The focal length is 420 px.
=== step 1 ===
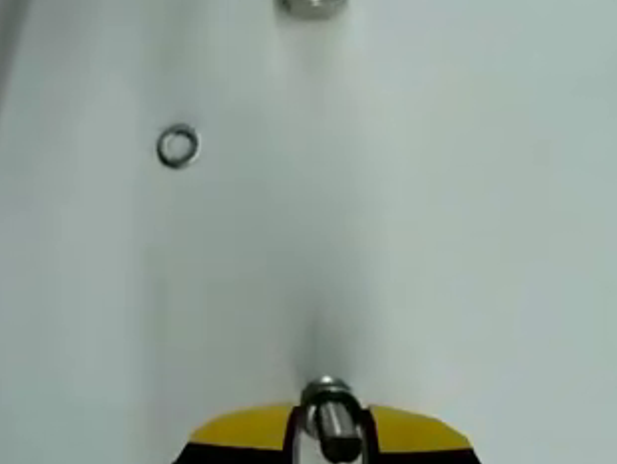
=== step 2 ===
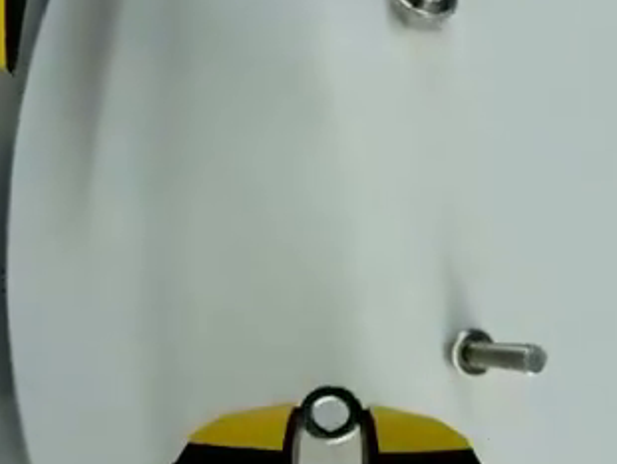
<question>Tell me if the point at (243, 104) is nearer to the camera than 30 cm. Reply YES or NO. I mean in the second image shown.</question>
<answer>YES</answer>
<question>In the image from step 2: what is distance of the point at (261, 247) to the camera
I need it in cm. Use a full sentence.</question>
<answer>The z-distance from the camera to the point at (261, 247) is 18 cm.</answer>
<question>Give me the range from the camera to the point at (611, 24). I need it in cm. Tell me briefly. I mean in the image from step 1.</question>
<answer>The point at (611, 24) sits 19 cm from the camera.</answer>
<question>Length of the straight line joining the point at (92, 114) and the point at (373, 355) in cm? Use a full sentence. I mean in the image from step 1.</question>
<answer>The actual distance between the point at (92, 114) and the point at (373, 355) is close to 16 cm.</answer>
